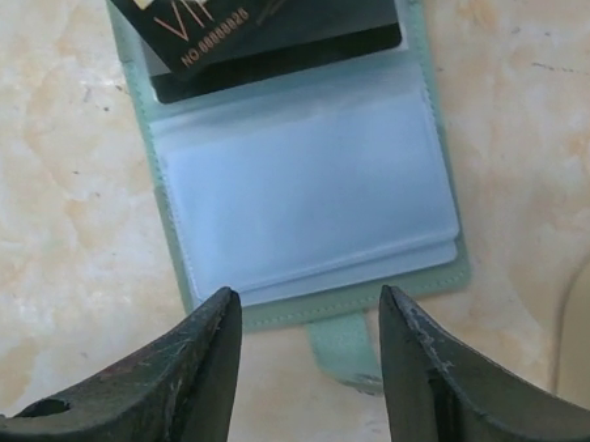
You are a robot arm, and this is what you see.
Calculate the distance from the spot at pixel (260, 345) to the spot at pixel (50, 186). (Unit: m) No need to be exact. 0.09 m
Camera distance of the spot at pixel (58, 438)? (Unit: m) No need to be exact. 0.05 m
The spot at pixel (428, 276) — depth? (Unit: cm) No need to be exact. 21 cm
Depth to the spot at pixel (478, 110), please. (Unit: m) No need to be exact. 0.20 m
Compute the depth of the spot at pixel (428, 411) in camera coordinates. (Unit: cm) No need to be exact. 8 cm
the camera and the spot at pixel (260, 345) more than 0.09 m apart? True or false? True
